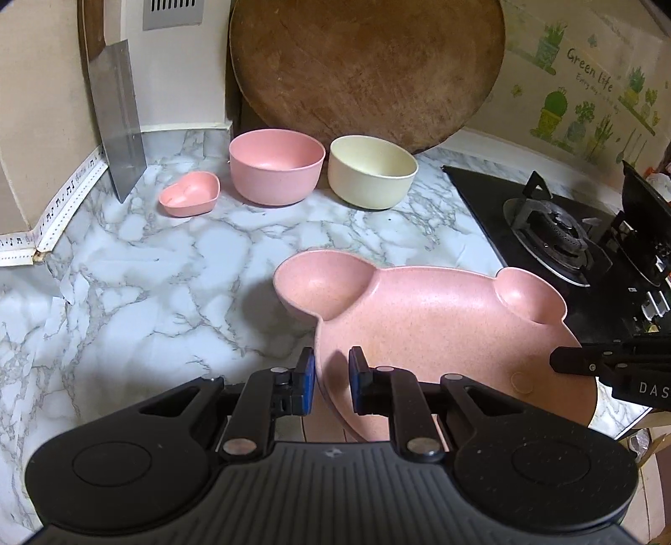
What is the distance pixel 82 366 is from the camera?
0.19 meters

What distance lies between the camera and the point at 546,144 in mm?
573

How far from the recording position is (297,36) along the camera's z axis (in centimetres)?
28.4

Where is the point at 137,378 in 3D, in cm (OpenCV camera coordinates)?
(-14.7, 7.6, 19.6)

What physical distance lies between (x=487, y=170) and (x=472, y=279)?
1.524 ft

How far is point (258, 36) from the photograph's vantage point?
0.899 feet

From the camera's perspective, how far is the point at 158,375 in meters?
0.20

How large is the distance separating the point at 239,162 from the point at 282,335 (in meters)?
0.19

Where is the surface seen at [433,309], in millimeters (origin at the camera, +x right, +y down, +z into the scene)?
(70, 21, 208)

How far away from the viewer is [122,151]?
29.9 cm

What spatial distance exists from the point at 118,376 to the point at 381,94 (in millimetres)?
437

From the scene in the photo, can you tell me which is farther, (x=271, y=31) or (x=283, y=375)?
(x=271, y=31)

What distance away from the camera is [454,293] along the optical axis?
0.699ft

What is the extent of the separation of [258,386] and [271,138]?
1.184ft

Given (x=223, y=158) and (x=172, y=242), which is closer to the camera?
(x=172, y=242)

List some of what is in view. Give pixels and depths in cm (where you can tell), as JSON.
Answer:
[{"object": "round cream bowl", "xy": [372, 170]}, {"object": "white marbled desk", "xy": [168, 268], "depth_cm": 26.9}, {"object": "round brown wooden chopping board", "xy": [369, 67], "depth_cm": 33.4}, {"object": "pink bear-shaped plastic plate", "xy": [440, 331], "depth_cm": 20.0}, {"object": "pink heart-shaped dish", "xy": [191, 194], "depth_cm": 33.7}, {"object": "steel cleaver", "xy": [120, 126], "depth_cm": 28.0}]

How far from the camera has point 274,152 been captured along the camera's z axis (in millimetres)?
384

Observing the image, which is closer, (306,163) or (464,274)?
(464,274)
